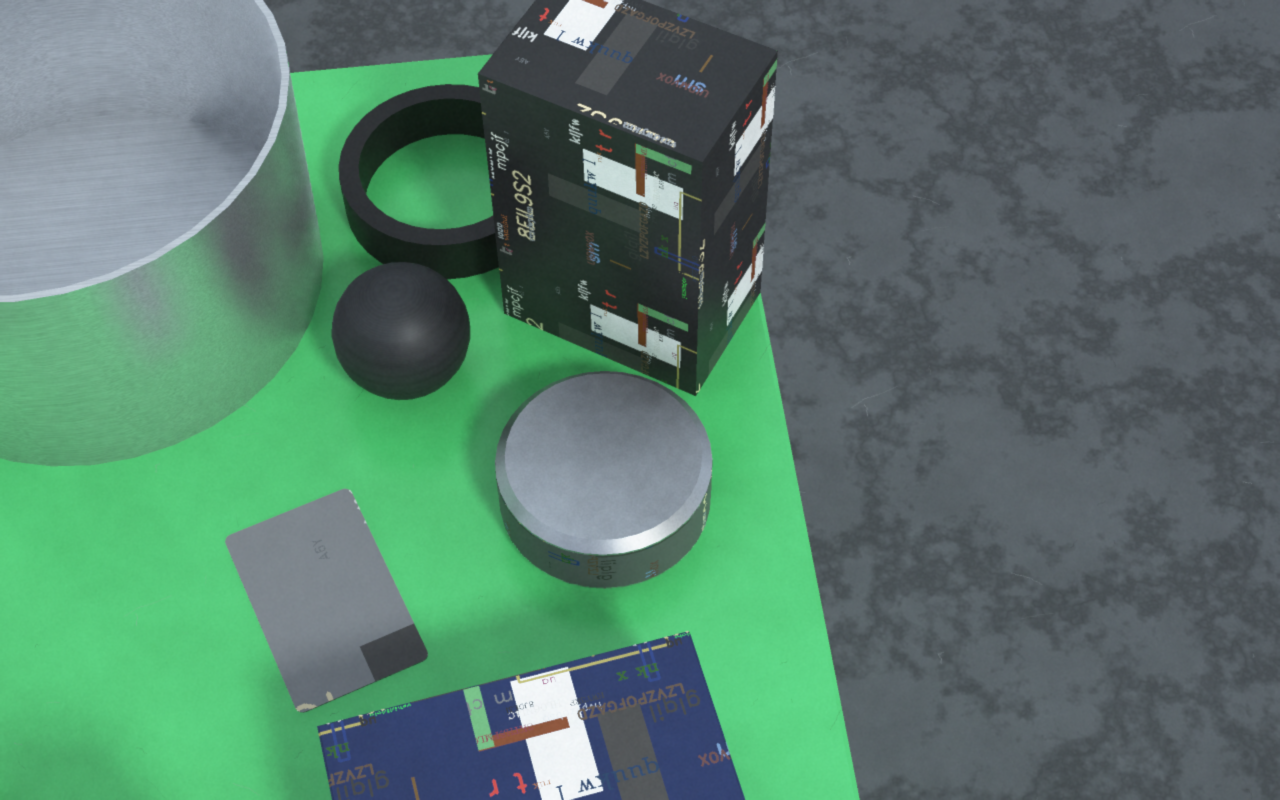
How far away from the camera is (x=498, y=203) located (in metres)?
0.772

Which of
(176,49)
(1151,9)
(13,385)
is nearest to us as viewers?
(13,385)

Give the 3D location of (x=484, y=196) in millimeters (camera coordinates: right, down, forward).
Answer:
(-70, -92, 873)

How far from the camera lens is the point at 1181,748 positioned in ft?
4.724

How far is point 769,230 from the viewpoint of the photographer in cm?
172.1

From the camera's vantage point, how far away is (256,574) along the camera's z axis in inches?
30.06

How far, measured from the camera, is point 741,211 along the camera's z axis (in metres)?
0.760

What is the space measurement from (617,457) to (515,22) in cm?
118.7

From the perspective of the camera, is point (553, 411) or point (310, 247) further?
point (310, 247)

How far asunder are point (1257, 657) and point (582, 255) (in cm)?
90.3

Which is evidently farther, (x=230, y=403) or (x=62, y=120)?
(x=62, y=120)

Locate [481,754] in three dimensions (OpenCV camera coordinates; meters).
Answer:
(-0.053, 0.118, 0.643)

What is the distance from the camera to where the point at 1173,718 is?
4.769 feet

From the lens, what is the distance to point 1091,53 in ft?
6.036

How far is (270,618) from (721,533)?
180 millimetres

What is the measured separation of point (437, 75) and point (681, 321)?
21.9 centimetres

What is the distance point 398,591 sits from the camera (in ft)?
2.489
